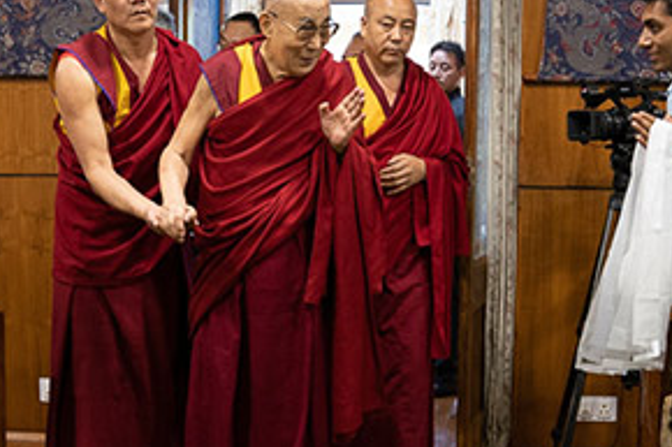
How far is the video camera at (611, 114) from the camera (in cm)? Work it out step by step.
Endpoints: (567, 114), (661, 108)
Actual span ≈ 26.4 cm
Span in pixels = √((661 − 567)² + (114 − 108)²) = 94 px
Focal length ≈ 1170 px
Depth = focal length × actual span ÷ span in pixels = 1170 × 26.4 ÷ 94 = 328.6 cm
